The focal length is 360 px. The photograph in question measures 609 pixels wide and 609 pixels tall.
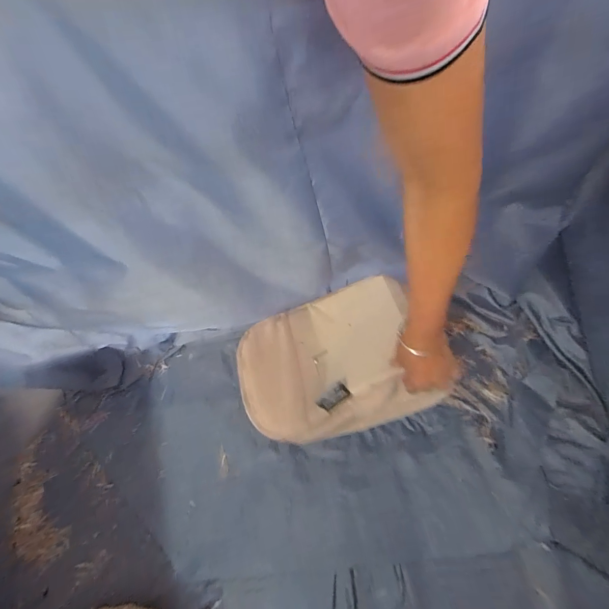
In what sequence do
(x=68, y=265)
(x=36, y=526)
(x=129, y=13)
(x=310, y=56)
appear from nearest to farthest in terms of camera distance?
(x=129, y=13)
(x=310, y=56)
(x=68, y=265)
(x=36, y=526)

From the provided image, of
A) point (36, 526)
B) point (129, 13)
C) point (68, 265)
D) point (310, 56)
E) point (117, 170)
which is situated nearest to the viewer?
point (129, 13)

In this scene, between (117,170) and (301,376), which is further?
(301,376)

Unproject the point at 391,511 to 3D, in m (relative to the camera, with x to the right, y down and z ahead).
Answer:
(0.151, 0.357, 0.622)

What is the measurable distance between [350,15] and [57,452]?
2.816ft

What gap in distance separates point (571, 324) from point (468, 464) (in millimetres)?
357

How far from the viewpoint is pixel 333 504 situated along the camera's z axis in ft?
2.079

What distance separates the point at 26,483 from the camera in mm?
684

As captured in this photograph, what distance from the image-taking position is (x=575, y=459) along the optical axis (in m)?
0.671

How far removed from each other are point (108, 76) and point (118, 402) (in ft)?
2.068

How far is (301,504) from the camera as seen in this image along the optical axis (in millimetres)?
643

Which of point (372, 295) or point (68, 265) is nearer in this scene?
point (68, 265)

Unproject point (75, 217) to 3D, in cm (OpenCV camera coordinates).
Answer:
(-26.6, -10.2, 41.9)

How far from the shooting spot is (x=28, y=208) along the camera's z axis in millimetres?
396

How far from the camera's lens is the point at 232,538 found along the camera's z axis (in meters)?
0.629

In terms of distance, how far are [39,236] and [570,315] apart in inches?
35.90

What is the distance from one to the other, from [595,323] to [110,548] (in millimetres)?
929

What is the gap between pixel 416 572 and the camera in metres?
0.575

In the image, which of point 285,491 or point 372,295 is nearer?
point 285,491

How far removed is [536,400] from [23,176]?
875 mm

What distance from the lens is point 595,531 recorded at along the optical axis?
1.970 ft

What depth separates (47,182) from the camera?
0.380 m

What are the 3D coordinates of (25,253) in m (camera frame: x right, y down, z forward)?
(-0.344, -0.063, 0.445)
